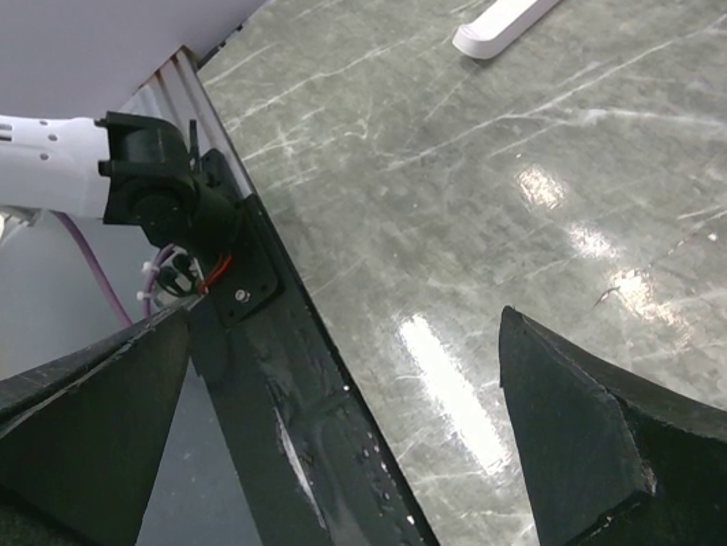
Point (x=704, y=97) is how far from the camera?
Answer:
359mm
Measure point (x=704, y=97) to point (x=573, y=352), straight line.
Answer:
341mm
If I'm looking through this camera, how far away is point (x=7, y=108)?
Answer:
632mm
